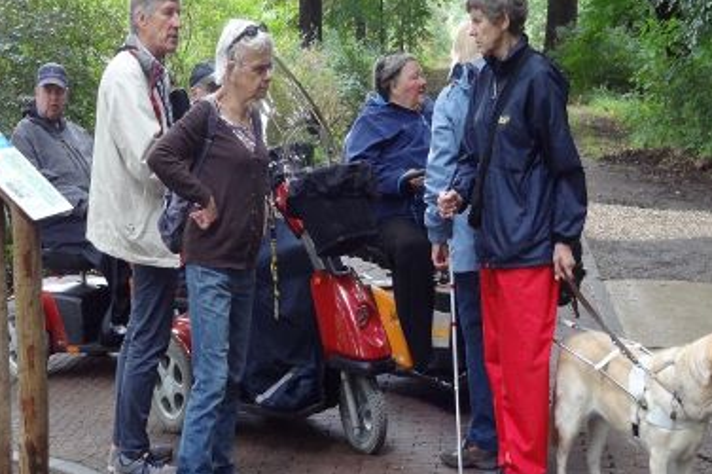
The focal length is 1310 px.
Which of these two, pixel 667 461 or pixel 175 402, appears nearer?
pixel 667 461

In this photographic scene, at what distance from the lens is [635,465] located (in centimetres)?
648

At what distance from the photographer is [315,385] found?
6.59 m

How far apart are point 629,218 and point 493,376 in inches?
354

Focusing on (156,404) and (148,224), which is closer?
(148,224)

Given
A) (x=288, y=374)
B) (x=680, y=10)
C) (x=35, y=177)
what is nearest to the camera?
(x=35, y=177)

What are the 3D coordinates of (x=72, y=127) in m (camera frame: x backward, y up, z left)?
(-8.80, 0.74, 1.91)

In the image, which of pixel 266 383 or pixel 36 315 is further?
pixel 266 383

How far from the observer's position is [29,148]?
8.52 metres

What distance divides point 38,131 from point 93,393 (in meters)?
1.76

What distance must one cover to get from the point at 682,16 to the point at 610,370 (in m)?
15.8

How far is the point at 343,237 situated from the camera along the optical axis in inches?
254

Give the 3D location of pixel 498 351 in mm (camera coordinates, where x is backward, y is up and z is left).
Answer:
(-5809, -509, -635)

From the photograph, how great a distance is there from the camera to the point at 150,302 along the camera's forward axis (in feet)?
19.6

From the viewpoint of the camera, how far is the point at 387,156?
23.5 ft

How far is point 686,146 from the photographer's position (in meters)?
19.9

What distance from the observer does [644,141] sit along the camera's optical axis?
2125 centimetres

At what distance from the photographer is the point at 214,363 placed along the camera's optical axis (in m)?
5.52

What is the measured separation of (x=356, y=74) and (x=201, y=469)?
18168 millimetres

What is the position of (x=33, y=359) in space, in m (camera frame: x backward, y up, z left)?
(-5.31, -0.50, 1.32)

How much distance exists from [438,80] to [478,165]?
28707mm

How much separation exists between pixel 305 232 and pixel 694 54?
48.4 feet

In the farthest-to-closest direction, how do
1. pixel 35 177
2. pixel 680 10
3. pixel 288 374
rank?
1. pixel 680 10
2. pixel 288 374
3. pixel 35 177
